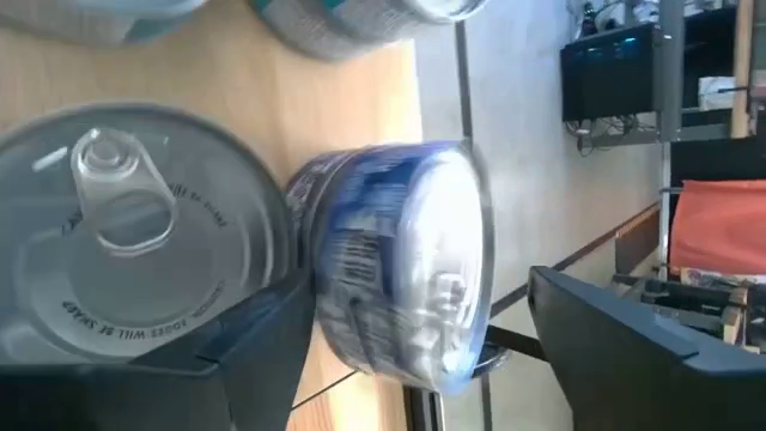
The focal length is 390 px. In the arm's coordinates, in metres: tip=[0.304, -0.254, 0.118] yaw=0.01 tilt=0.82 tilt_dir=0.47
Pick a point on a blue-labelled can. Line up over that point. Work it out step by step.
Blue-labelled can: at (395, 275)
Where the gripper would land: (379, 273)
Gap right in the picture ≈ 0.003 m
Gap up in the picture ≈ 0.000 m
Picture right, in the arm's axes = (cos(yaw), sin(yaw)) = (cos(0.01), sin(0.01)) = (1.000, 0.010)
Picture up, in the arm's axes = (-sin(yaw), cos(yaw)) = (-0.010, 1.000)
Move = gap right × picture right + gap up × picture up = 0.003 × (1.000, 0.010) + 0.000 × (-0.010, 1.000) = (0.003, 0.000) m
Goal = tip + move = (0.304, -0.254) + (0.003, 0.000) = (0.307, -0.254) m
Distance to move = √(0.003² + 0.000²) = 0.003 m
Lined up before the move (within 0.02 m)? 0.003 < 0.02, so yes
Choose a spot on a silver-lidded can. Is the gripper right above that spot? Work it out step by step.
Silver-lidded can: at (120, 240)
Where the gripper would land: (379, 273)
Gap right in the picture ≈ -0.063 m
Gap up in the picture ≈ 0.013 m
Picture right, in the arm's axes = (cos(yaw), sin(yaw)) = (cos(0.01), sin(0.01)) = (1.000, 0.010)
Picture up, in the arm's axes = (-sin(yaw), cos(yaw)) = (-0.010, 1.000)
Move = gap right × picture right + gap up × picture up = -0.063 × (1.000, 0.010) + 0.013 × (-0.010, 1.000) = (-0.063, 0.012) m
Goal = tip + move = (0.304, -0.254) + (-0.063, 0.012) = (0.241, -0.242) m
Distance to move = √((-0.063)² + 0.012²) = 0.064 m
Lined up (within 0.02 m)? 0.064 ≥ 0.02, so no
